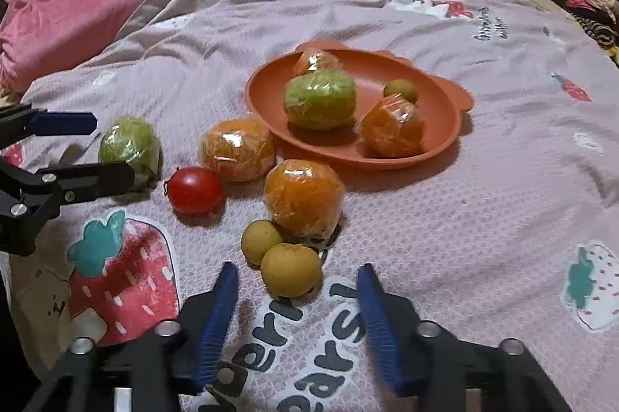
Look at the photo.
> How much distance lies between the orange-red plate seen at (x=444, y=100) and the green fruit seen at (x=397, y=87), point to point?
Approx. 3.6 centimeters.
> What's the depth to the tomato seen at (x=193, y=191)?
Approx. 15.9 centimeters.
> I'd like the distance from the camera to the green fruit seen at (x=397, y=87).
Approx. 20.4 centimeters.
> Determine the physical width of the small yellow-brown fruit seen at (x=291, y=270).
Approx. 2.7 centimeters.
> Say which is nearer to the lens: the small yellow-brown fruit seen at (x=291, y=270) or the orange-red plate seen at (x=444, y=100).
The small yellow-brown fruit.
